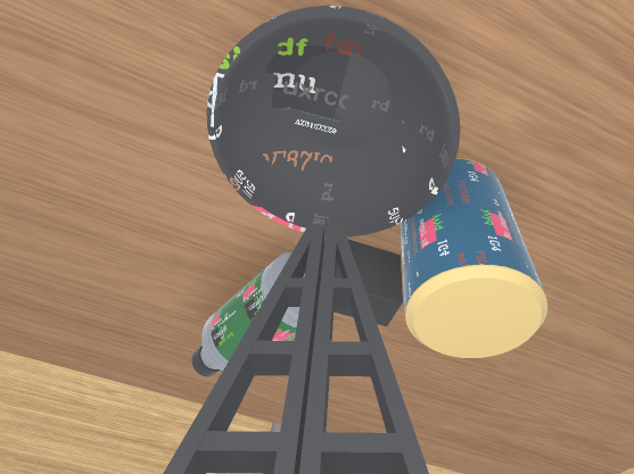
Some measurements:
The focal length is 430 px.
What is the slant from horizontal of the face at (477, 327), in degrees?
0

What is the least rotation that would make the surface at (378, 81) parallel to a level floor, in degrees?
1

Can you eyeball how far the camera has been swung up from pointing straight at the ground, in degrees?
42

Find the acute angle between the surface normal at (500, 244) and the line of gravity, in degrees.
90

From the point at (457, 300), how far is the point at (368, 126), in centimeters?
13

